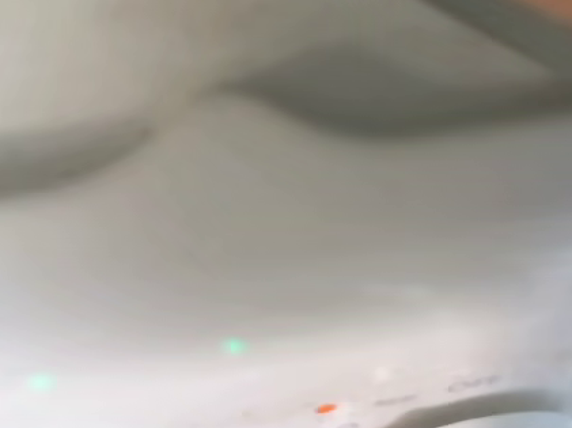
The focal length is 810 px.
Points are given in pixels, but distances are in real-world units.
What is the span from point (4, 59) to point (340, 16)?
4.9 centimetres

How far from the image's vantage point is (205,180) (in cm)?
10.8

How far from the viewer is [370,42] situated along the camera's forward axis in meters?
0.12

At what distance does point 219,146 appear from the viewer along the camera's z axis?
0.11 meters

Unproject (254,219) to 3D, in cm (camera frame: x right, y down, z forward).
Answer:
(-0.4, 0.1, 10.8)

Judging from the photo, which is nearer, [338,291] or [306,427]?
[338,291]

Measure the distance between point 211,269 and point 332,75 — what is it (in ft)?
0.12

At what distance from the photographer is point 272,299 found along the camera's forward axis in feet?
0.36

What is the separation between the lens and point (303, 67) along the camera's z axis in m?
0.12

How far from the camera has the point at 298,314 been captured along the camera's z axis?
0.11 metres

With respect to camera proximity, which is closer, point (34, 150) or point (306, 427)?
point (34, 150)

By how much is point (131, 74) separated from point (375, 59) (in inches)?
1.43

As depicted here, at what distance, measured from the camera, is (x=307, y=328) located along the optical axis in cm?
11.3

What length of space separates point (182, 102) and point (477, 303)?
52mm

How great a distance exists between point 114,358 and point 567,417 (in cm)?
9.0

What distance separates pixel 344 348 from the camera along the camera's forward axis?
0.385ft

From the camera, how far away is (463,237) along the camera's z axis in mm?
111

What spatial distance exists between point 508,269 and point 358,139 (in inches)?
1.12

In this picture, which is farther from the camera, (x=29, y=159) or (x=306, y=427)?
(x=306, y=427)

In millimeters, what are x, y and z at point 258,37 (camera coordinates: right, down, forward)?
(-4, -26, 120)

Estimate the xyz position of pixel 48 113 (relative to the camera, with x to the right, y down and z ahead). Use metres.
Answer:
(-0.034, -0.014, 0.117)
